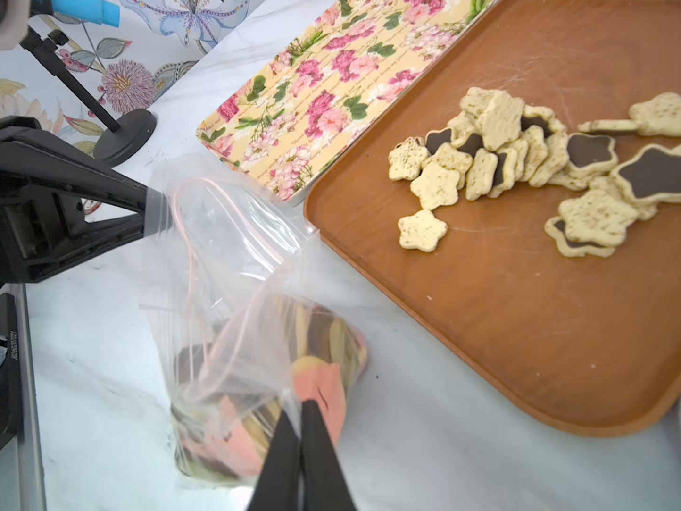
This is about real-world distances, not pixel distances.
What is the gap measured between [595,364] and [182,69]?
701 millimetres

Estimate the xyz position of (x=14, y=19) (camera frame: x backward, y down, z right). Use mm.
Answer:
(-115, -94, -140)

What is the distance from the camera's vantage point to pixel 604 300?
176mm

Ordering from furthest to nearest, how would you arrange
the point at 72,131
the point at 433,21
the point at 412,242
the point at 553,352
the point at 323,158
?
the point at 72,131, the point at 433,21, the point at 323,158, the point at 412,242, the point at 553,352

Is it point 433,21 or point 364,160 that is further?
point 433,21

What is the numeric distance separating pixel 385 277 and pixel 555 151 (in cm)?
11.8

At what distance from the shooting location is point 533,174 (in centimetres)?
20.7

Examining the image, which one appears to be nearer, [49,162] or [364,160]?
[49,162]

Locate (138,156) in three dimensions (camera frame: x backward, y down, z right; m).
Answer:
(-0.426, -0.136, -0.298)

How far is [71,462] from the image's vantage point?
0.217 m

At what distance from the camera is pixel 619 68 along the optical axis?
0.243m

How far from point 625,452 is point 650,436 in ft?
0.037

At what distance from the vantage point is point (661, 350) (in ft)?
0.527

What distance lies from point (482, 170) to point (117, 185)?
21.0 centimetres

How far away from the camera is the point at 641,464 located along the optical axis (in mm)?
147

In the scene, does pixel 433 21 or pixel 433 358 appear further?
pixel 433 21

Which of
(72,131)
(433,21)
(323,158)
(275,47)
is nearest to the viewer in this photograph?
(323,158)

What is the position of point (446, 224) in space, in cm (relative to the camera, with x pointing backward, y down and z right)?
(-22.1, -2.0, 6.9)

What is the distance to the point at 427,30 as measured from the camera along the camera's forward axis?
13.48 inches

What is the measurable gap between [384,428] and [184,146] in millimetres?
389

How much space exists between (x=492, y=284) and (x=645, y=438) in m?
0.080

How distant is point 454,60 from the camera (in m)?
0.301

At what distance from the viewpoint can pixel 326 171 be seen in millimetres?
268
